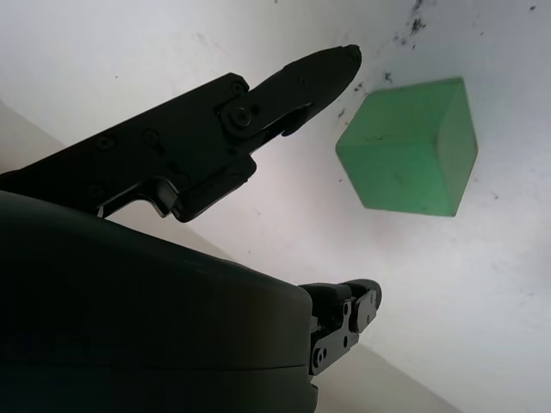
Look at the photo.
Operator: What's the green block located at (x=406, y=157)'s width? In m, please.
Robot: About 0.07 m.
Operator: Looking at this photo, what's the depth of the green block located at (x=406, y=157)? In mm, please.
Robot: About 148 mm.
